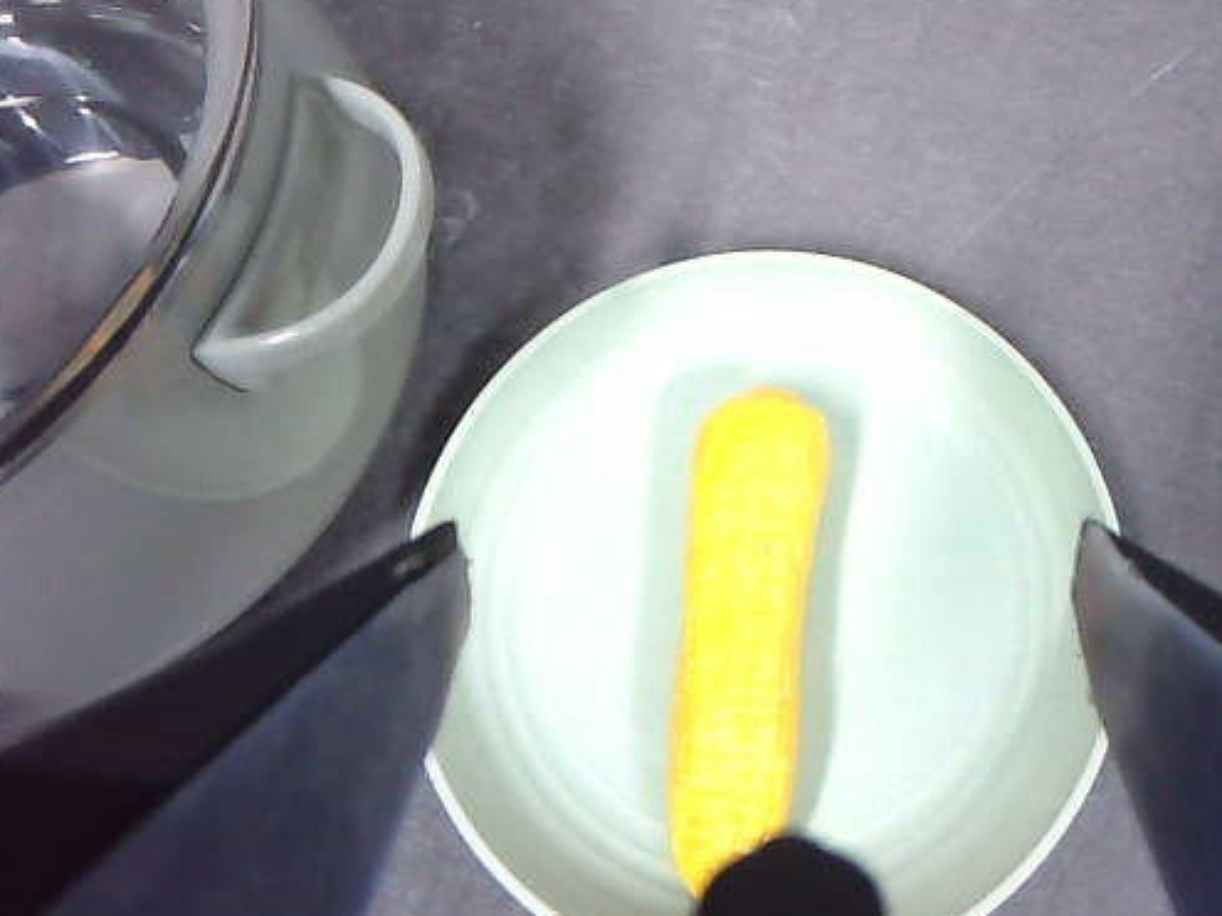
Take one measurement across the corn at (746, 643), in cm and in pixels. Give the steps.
Physical size ≈ 3.4 cm
Opposite edges: (678, 636), (804, 650)
Size in the image = √((804 − 678)² + (650 − 636)²) = 127 px
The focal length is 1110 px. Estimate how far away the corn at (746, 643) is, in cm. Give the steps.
Distance = focal length × physical size / size in the image = 1110 × 3.4 / 127 = 29.7 cm
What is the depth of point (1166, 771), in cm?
10.9
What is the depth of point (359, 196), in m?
0.271
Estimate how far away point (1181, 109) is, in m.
0.394
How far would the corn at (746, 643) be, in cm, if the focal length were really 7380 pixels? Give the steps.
Distance = focal length × physical size / size in the image = 7380 × 3.4 / 127 = 197.6 cm
